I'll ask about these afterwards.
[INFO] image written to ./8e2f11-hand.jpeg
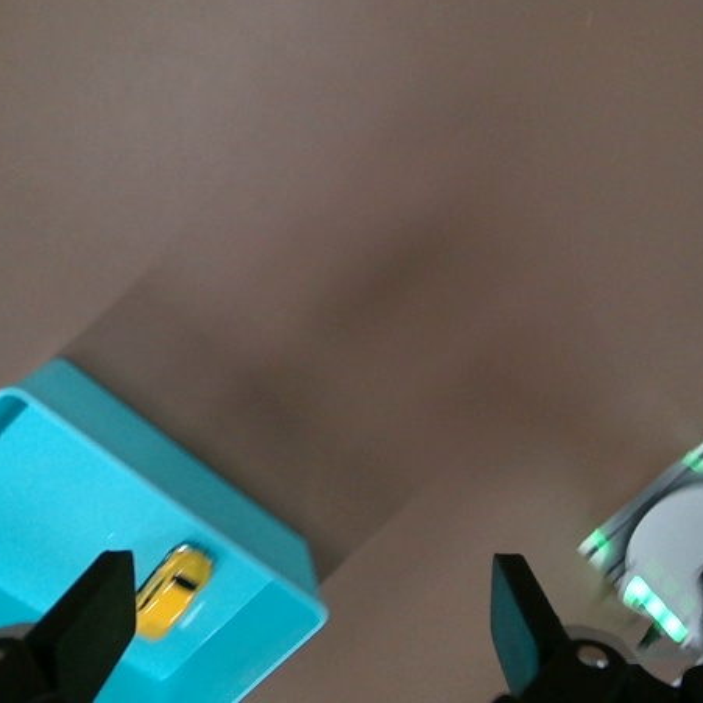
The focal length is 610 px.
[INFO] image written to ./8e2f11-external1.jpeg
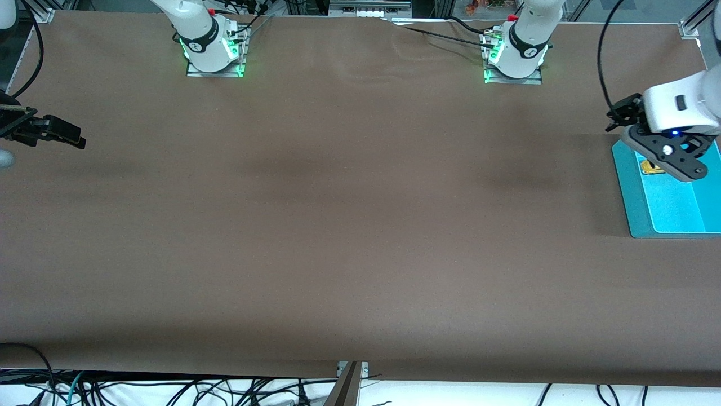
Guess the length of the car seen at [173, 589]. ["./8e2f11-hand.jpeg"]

9.9 centimeters

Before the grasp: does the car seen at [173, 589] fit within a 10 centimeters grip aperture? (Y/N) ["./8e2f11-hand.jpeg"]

Y

